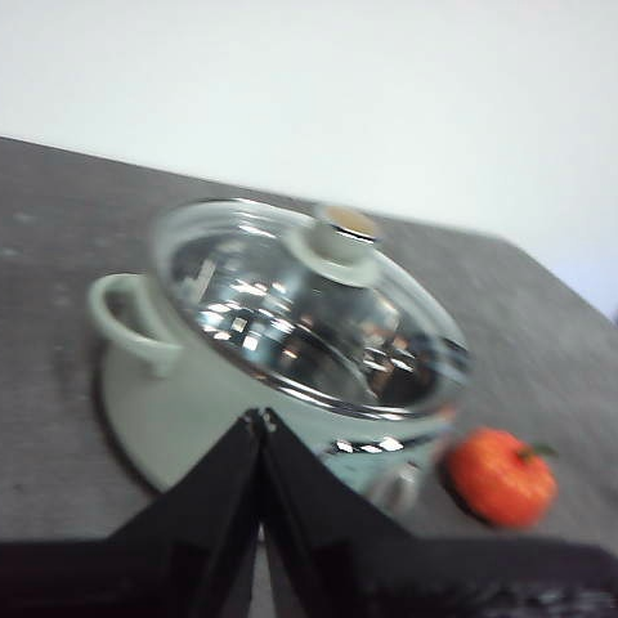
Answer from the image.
Prompt: Tapping the lid on its right side as the camera sees it: will that move the lid away from the orange pumpkin?
Response: yes

Prompt: A tray lid slides in from the camera's right side. Which is hidden first: the orange pumpkin or the lid?
Response: the orange pumpkin

